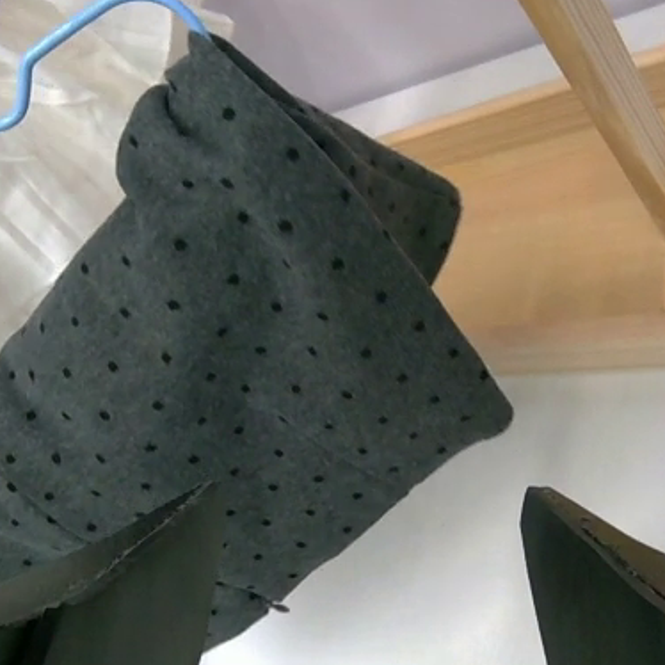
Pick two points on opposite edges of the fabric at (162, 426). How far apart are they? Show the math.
Real size ≈ 16.3 cm
Opposite edges: (20, 329), (342, 548)
Apparent size = √((342 - 20)² + (548 - 329)²) = 389 px
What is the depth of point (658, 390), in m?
0.470
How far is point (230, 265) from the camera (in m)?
0.244
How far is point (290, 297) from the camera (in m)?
0.253
